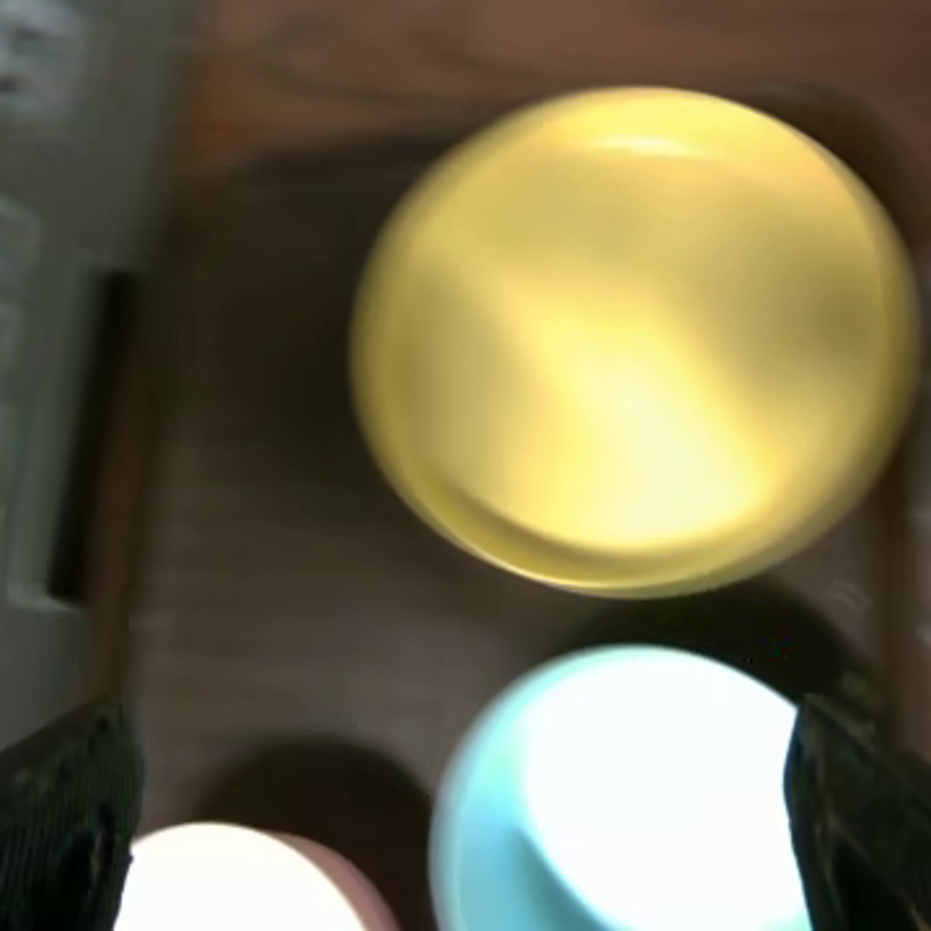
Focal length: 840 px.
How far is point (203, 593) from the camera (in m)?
0.34
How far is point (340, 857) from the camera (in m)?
0.29
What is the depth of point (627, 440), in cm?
30.1
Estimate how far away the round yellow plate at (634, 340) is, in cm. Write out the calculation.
True span ~ 18.6 cm
Edge pixels: (585, 591), (685, 94)
Apparent span = sqrt((685 - 585)**2 + (591 - 94)**2) = 507 px
Distance from the camera = focal length * true span / apparent span = 840 * 18.6 / 507 = 30.8 cm
